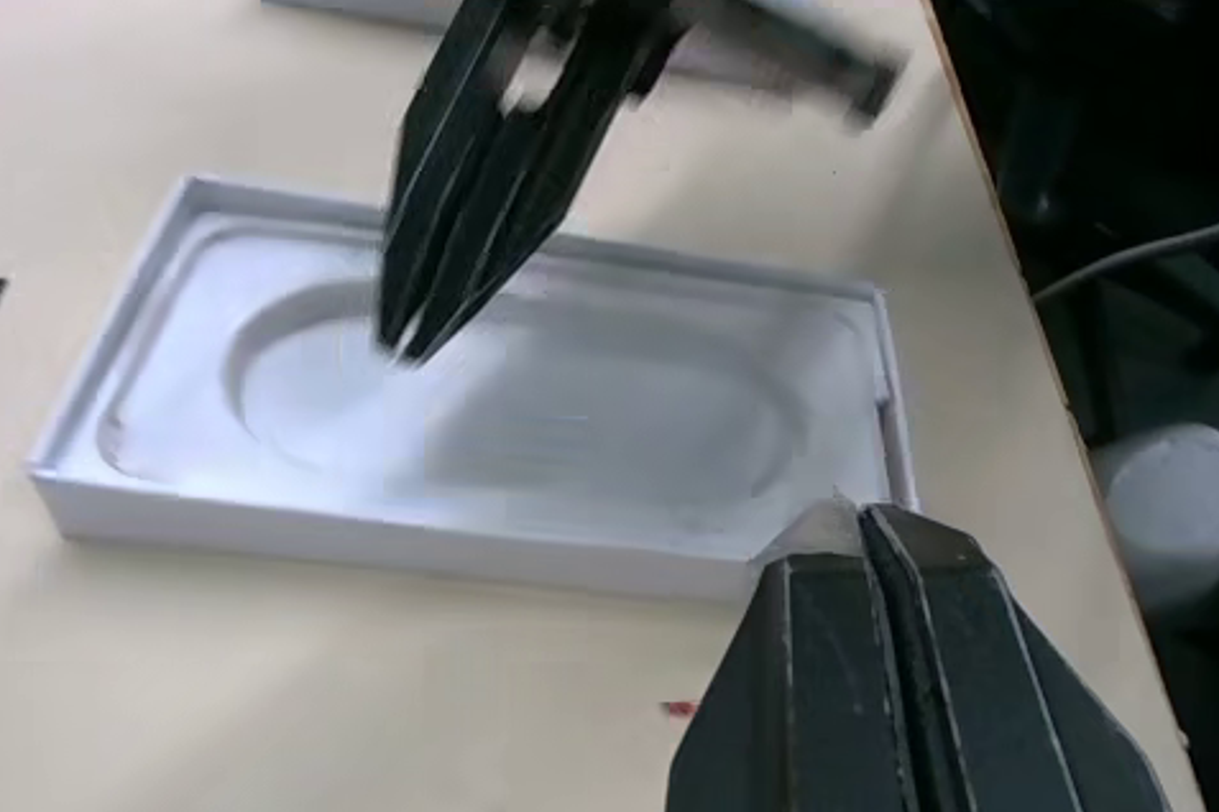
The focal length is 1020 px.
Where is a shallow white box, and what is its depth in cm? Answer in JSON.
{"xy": [645, 407], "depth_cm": 24.0}
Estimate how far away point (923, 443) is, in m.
0.260
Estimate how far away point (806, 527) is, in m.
0.087
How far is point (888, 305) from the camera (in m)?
0.288
